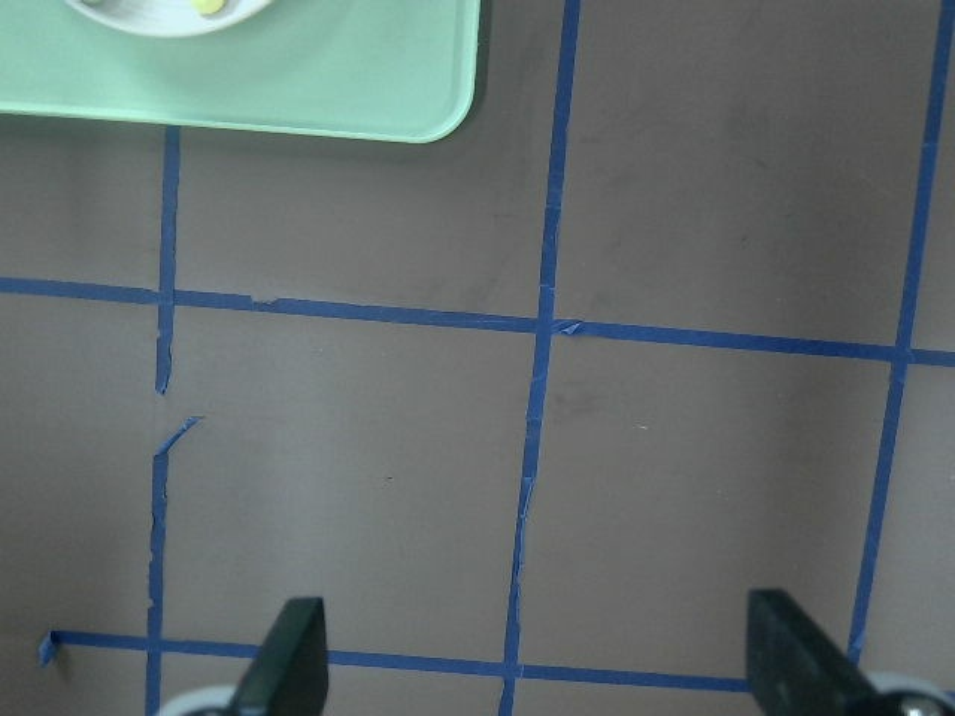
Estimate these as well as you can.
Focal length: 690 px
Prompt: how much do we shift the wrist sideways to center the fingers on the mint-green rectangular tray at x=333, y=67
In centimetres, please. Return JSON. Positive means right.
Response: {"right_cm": -10.5}

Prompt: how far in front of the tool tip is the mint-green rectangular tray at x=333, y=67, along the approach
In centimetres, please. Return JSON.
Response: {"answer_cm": 28.6}

